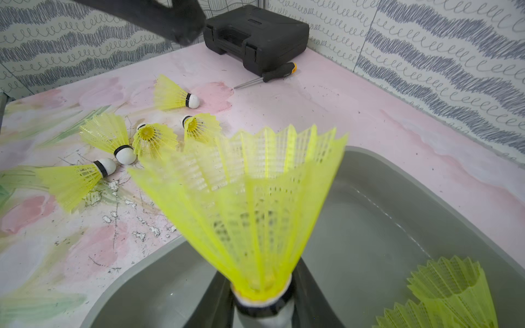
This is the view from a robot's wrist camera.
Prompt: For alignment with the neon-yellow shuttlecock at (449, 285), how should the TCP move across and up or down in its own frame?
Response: 0.193 meters to the right, 0.102 meters down.

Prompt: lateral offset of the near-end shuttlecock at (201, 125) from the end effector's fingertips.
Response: 0.108 meters to the left.

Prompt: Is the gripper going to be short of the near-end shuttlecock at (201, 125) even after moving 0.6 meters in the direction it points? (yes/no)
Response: No.

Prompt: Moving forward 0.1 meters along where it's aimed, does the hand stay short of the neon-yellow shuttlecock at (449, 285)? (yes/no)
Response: No.

